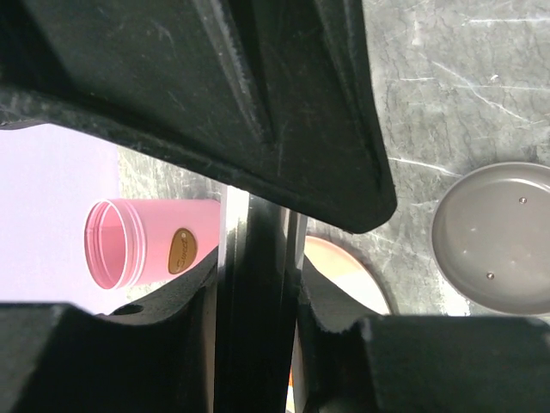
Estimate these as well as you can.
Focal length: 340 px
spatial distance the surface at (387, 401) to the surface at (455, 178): 308 mm.
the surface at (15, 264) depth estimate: 531 mm.
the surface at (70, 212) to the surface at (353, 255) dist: 513 mm.
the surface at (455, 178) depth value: 295 mm.
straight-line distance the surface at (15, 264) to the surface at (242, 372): 597 mm.
